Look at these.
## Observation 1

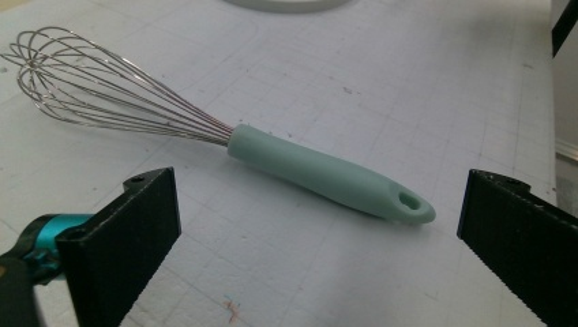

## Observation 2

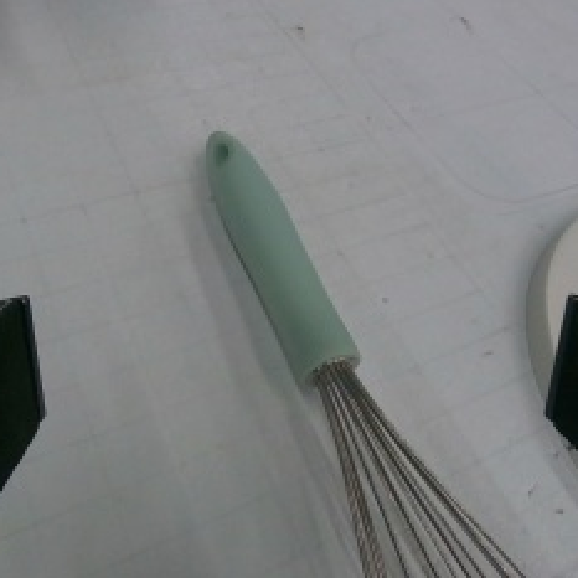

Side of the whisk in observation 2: right.
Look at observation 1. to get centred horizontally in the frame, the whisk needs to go right.
